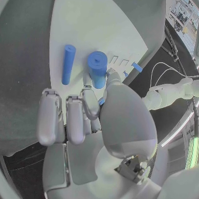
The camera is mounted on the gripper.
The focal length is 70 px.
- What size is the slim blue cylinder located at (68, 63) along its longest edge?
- Approx. 1.8 in
